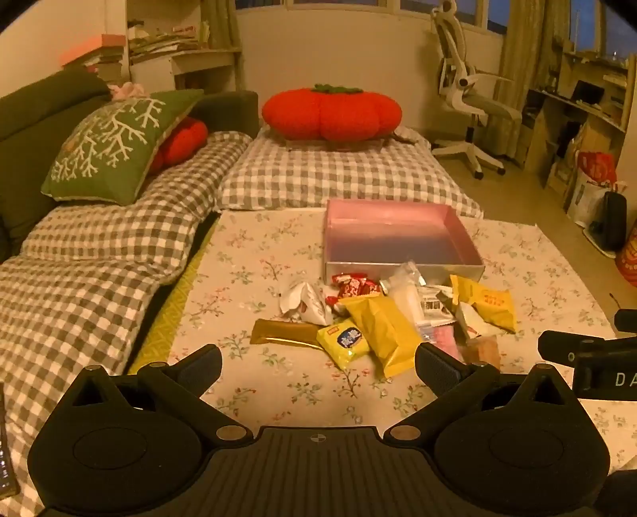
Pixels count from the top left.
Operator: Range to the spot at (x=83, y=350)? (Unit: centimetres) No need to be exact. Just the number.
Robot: 28
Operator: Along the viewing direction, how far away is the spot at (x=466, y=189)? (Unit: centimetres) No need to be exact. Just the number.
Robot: 151
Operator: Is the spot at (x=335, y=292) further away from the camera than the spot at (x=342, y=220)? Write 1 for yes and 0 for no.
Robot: 0
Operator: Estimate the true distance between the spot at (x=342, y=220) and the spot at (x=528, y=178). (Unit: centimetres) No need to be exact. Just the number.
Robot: 206
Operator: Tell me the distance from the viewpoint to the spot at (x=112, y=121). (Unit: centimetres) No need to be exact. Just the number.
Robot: 51
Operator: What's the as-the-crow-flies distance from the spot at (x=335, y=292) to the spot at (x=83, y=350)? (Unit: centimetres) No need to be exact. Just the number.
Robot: 37
